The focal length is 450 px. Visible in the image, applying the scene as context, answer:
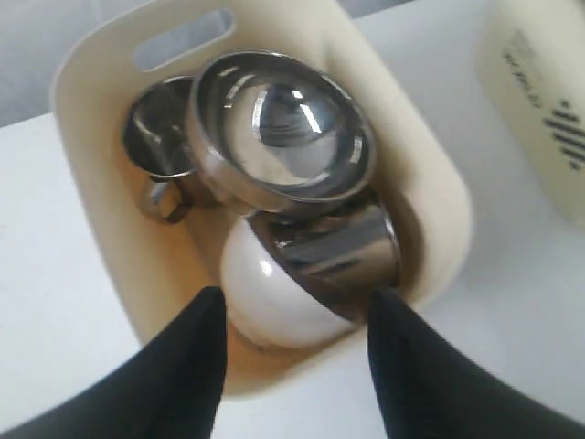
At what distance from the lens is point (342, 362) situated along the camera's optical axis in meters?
0.341

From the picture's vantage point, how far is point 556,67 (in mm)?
297

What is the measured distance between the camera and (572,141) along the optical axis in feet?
1.019

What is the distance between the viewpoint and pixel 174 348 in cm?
8.8

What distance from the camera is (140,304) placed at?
237 mm

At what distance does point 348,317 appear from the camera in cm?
26.4

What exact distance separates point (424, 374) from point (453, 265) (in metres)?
0.145

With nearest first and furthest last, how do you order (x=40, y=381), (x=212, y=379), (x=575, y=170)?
(x=212, y=379), (x=575, y=170), (x=40, y=381)

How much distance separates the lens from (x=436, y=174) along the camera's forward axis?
240 mm

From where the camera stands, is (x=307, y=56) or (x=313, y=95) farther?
(x=307, y=56)

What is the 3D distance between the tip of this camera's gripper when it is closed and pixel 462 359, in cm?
4.8

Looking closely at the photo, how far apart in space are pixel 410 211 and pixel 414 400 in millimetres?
206

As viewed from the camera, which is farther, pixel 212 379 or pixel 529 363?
pixel 529 363

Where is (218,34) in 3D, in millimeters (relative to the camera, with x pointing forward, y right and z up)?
(483, -78, 176)

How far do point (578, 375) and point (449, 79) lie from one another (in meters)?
0.262

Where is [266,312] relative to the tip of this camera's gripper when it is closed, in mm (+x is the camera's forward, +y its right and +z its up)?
(159, -17, -38)

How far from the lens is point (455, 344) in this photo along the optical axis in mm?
87

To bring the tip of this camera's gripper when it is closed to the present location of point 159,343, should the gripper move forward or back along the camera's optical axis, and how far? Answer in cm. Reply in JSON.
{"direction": "back", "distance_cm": 3.2}

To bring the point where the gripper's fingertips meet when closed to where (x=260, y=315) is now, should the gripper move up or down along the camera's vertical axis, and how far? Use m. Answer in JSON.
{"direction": "down", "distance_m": 0.041}

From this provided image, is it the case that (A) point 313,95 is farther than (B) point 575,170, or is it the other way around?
(B) point 575,170

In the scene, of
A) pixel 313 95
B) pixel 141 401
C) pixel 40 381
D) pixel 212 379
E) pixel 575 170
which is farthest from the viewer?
pixel 40 381

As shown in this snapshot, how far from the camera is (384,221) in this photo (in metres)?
0.275

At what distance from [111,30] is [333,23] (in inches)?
5.43

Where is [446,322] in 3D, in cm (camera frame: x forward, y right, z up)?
(34.5, 11.8, -9.4)

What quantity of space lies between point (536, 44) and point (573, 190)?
110 millimetres

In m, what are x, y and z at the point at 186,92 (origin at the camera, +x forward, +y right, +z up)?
(0.348, -0.081, 0.082)

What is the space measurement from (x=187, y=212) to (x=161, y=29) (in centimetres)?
14.7
